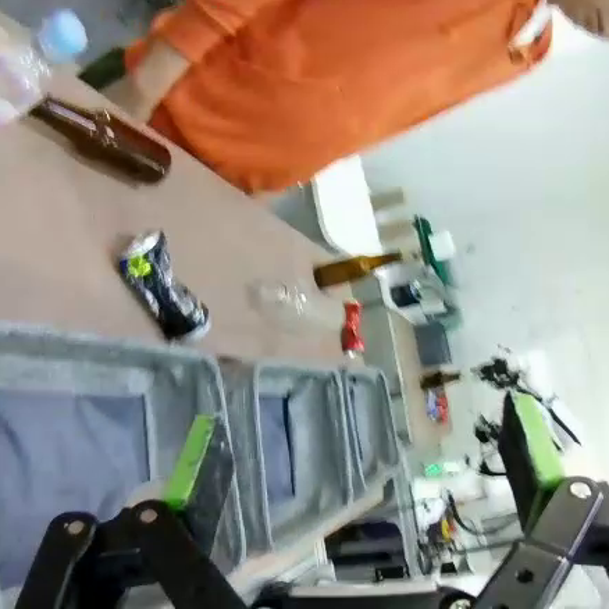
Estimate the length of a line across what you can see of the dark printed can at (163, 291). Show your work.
Actual span ~ 13.0 cm
Endpoints: (133, 240), (191, 339)
Span in pixels = sqrt((191 - 133)**2 + (339 - 240)**2) = 115 px
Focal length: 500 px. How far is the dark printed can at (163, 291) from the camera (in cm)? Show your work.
Depth = focal length * actual span / span in pixels = 500 * 13.0 / 115 = 56.5 cm
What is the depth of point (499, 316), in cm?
331.9
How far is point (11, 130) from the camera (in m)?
0.43
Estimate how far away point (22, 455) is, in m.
0.35
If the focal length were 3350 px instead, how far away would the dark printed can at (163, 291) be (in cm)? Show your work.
Depth = focal length * actual span / span in pixels = 3350 * 13.0 / 115 = 378.7 cm
